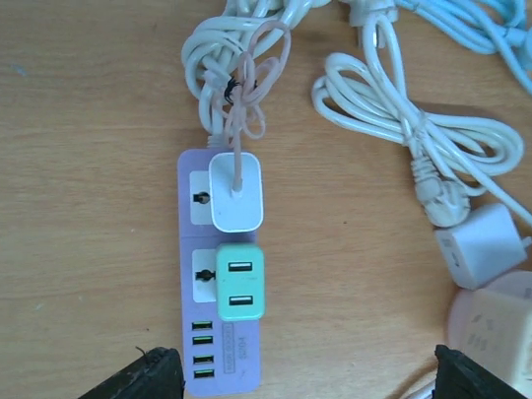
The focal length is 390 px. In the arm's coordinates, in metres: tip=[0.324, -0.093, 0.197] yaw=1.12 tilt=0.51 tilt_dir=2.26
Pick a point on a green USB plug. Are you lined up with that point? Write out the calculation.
Green USB plug: pixel (239, 260)
Going straight down, the gripper lands at: (258, 299)
Error right in the picture ~ -0.010 m
Error up in the picture ~ 0.021 m
Picture right, in the arm's axes = (cos(yaw), sin(yaw)) = (cos(1.12), sin(1.12)) = (0.436, 0.900)
Picture up, in the arm's axes = (-sin(yaw), cos(yaw)) = (-0.900, 0.436)
Move = error right * picture right + error up * picture up = -0.010 * (0.436, 0.900) + 0.021 * (-0.900, 0.436) = (-0.023, 0.000) m
New position = tip + move = (0.324, -0.093) + (-0.023, 0.000) = (0.301, -0.093) m
Distance to move = sqrt((-0.023)**2 + 0.000**2) = 0.023 m
Lined up (within 0.02 m)? 0.023 >= 0.02, so no
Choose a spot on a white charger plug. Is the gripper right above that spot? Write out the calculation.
White charger plug: pixel (237, 211)
Going straight down, the gripper lands at: (258, 299)
Error right in the picture ~ -0.011 m
Error up in the picture ~ 0.047 m
Picture right, in the arm's axes = (cos(yaw), sin(yaw)) = (cos(1.12), sin(1.12)) = (0.436, 0.900)
Picture up, in the arm's axes = (-sin(yaw), cos(yaw)) = (-0.900, 0.436)
Move = error right * picture right + error up * picture up = -0.011 * (0.436, 0.900) + 0.047 * (-0.900, 0.436) = (-0.047, 0.011) m
New position = tip + move = (0.324, -0.093) + (-0.047, 0.011) = (0.277, -0.082) m
Distance to move = sqrt((-0.047)**2 + 0.011**2) = 0.048 m
Lined up (within 0.02 m)? 0.048 >= 0.02, so no
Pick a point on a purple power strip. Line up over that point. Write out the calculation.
Purple power strip: pixel (226, 350)
Going straight down, the gripper lands at: (258, 299)
Error right in the picture ~ -0.015 m
Error up in the picture ~ -0.040 m
Picture right, in the arm's axes = (cos(yaw), sin(yaw)) = (cos(1.12), sin(1.12)) = (0.436, 0.900)
Picture up, in the arm's axes = (-sin(yaw), cos(yaw)) = (-0.900, 0.436)
Move = error right * picture right + error up * picture up = -0.015 * (0.436, 0.900) + (-0.040) * (-0.900, 0.436) = (0.029, -0.031) m
New position = tip + move = (0.324, -0.093) + (0.029, -0.031) = (0.353, -0.124) m
Distance to move = sqrt(0.029**2 + (-0.031)**2) = 0.042 m
Lined up before moving (within 0.02 m)? 0.042 >= 0.02, so no
